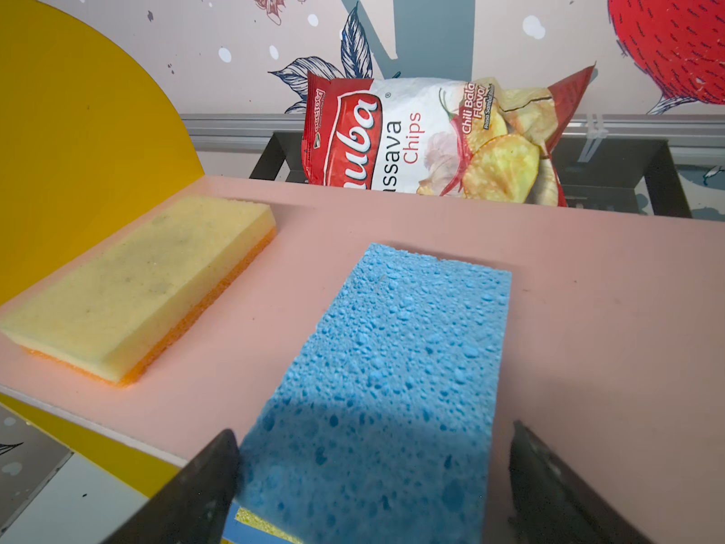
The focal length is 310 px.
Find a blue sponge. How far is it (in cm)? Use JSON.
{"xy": [365, 448], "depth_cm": 9.3}
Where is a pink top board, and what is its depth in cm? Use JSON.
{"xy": [655, 375], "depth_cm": 12.1}
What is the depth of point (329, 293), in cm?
16.4
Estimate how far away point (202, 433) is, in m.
0.115
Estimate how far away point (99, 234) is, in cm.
21.4
